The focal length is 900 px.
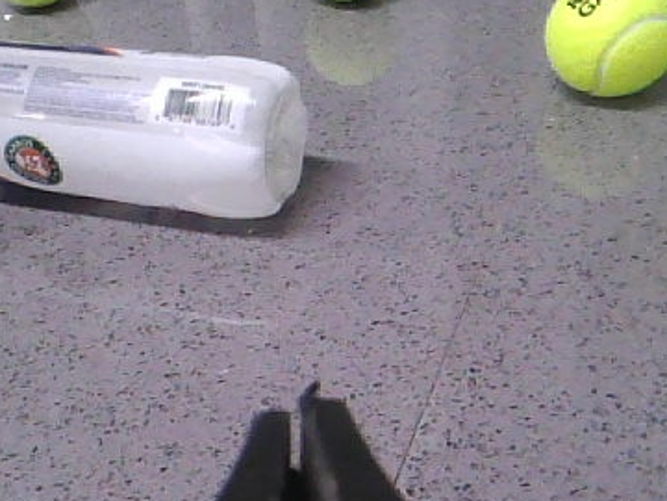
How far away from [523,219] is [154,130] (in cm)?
16.6

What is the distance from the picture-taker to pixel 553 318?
34.7 cm

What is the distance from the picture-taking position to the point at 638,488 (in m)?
0.284

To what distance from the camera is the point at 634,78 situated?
458 millimetres

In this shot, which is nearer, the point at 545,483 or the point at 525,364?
the point at 545,483

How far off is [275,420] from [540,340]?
0.243m

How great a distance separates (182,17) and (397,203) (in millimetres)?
284

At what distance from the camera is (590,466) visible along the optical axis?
291 millimetres

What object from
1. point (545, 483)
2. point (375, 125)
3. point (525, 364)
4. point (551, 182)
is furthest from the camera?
point (375, 125)

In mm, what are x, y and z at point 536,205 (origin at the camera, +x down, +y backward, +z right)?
(-20, -408, 90)

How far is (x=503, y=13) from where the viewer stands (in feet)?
1.908

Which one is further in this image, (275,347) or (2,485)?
(275,347)

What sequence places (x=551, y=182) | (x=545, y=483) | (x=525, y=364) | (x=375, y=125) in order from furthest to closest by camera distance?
(x=375, y=125), (x=551, y=182), (x=525, y=364), (x=545, y=483)

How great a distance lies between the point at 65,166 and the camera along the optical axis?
40.5cm

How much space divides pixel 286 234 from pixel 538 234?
109 millimetres

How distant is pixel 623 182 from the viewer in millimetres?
417

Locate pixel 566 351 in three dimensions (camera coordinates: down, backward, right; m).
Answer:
(0.036, -0.332, 0.084)

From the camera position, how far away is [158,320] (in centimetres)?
36.4

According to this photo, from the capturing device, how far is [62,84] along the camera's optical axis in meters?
0.401

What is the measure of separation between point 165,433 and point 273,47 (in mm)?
321

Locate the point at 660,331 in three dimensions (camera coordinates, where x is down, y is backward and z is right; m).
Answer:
(0.029, -0.337, 0.119)

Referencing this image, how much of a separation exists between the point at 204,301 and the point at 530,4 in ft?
1.097
